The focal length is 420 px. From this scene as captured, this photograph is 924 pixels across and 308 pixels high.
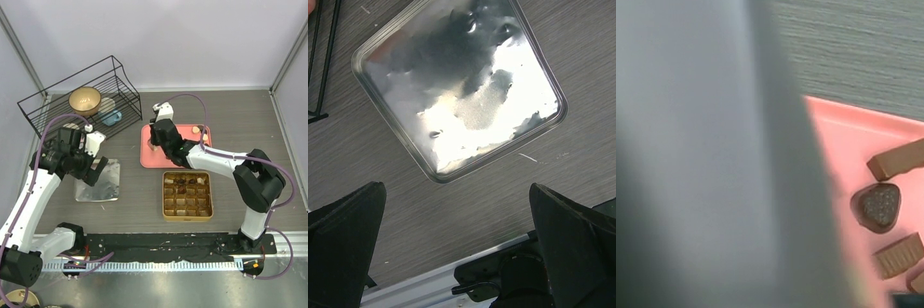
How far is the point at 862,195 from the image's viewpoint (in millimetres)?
271

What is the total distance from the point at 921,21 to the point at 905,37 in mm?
19

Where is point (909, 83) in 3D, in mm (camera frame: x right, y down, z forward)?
(97, -49, 308)

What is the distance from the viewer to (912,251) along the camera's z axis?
25.1cm

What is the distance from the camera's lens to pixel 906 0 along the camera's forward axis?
332 millimetres

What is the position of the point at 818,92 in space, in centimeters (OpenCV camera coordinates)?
(3.4, -4.3, 30.8)

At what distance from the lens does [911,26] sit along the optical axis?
0.324 m

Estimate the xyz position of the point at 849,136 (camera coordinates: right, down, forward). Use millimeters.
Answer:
(53, -11, 292)

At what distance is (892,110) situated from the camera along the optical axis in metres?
0.301

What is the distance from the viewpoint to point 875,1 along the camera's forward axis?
333 millimetres

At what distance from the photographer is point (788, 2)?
1.101ft

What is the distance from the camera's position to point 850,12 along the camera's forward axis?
330mm

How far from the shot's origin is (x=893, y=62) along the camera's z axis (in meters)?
0.315

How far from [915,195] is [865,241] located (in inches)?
1.78

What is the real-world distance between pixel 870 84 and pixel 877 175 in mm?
70
